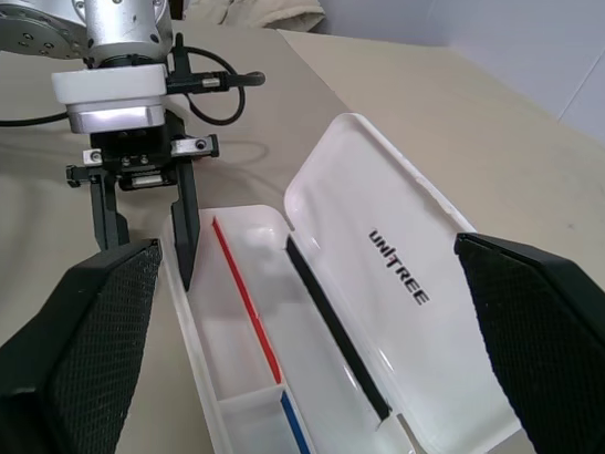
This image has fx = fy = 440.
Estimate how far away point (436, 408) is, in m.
0.227
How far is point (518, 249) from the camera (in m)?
0.083
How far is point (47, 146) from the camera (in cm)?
35.3
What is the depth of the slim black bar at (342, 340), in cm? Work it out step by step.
Real size ≈ 13.2 cm
Edges: (286, 242), (387, 417)
Apparent size = √((387 − 286)² + (417 − 242)²) = 202 px
Depth = focal length × real size ÷ apparent size = 440 × 13.2 ÷ 202 = 28.8 cm
